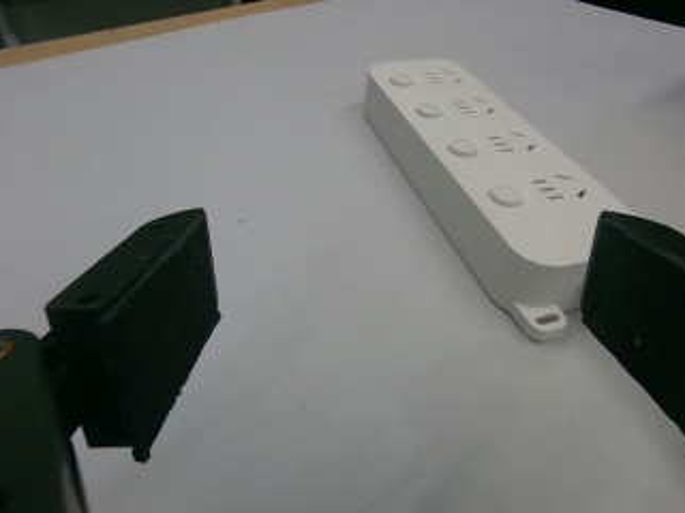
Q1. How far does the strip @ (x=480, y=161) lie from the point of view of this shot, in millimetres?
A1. ~226 mm.

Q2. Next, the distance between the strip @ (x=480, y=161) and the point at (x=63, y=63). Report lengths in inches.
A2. ~13.9 in.

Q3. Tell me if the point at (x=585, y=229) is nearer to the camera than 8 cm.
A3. No.

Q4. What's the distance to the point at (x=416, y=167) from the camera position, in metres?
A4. ~0.252 m.

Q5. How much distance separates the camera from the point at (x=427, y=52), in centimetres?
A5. ~41.9 cm.

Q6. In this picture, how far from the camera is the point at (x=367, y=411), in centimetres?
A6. ~16.2 cm.

